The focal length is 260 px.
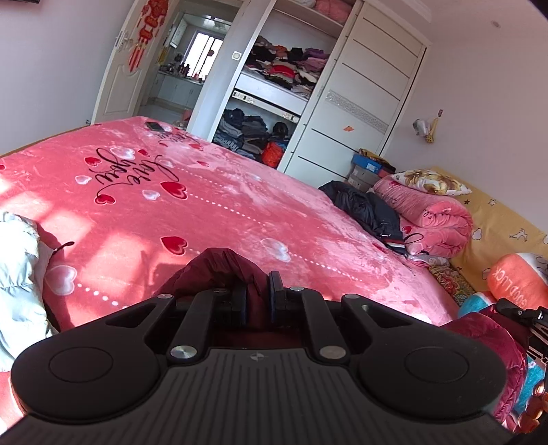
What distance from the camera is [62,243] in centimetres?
27.3

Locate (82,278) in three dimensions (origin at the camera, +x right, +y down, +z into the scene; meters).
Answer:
(-0.220, 0.078, 0.249)

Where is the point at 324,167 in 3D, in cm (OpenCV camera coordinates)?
(57.8, -43.7, 222.8)

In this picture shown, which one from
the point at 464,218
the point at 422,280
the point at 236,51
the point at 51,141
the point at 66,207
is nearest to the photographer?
the point at 66,207

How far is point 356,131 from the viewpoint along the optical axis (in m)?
2.093

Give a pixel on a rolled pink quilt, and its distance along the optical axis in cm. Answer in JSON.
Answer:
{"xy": [428, 212], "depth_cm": 98.8}

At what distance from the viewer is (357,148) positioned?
7.066 ft

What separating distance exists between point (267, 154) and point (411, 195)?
139.3 centimetres

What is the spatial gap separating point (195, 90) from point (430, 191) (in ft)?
16.198

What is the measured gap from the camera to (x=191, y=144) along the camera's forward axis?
1.019m

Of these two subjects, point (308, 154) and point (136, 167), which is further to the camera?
point (308, 154)

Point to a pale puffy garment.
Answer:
[17,274]

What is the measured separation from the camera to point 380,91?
1928mm

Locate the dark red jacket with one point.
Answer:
(219, 267)

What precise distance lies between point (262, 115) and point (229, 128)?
1.433ft

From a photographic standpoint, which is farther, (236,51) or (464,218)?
(236,51)

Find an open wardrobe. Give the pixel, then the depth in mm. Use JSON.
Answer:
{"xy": [274, 85], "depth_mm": 1982}

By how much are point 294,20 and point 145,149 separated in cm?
220.8

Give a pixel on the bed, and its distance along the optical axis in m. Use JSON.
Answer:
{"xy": [239, 205], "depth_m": 0.650}

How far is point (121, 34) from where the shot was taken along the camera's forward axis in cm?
142.5

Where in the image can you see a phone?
(156, 126)

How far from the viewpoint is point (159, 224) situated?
426 mm

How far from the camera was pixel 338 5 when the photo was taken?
164.1cm
